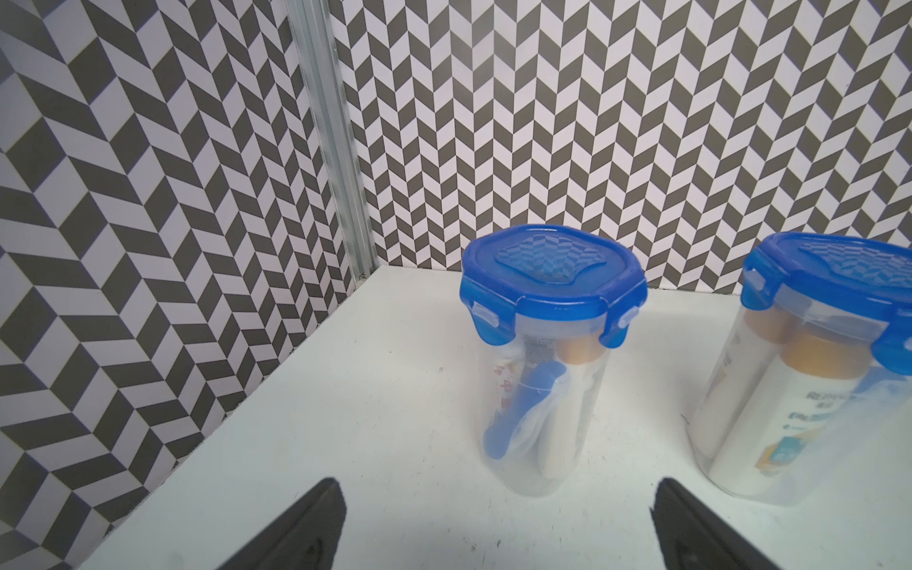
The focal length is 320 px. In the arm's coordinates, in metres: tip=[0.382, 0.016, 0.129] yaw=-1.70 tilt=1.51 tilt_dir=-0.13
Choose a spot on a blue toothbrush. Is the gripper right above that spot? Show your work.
Blue toothbrush: pixel (517, 414)
Spot straight below the gripper: below the image
Gap right in the image: about 0.018 m
Gap up in the image: about 0.064 m
Image right, in the arm's axes = (cos(yaw), sin(yaw)) = (cos(-1.70), sin(-1.70)) = (-0.129, -0.992)
Image up, in the arm's axes = (-sin(yaw), cos(yaw)) = (0.992, -0.129)
Move = gap right * image right + gap up * image up = 0.018 * (-0.129, -0.992) + 0.064 * (0.992, -0.129) = (0.061, -0.026) m
New position = tip + move = (0.382, 0.016) + (0.061, -0.026) = (0.443, -0.010) m
Distance to move = sqrt(0.061^2 + (-0.026)^2) = 0.066 m
Lined up (within 0.02 m)? 0.066 >= 0.02, so no
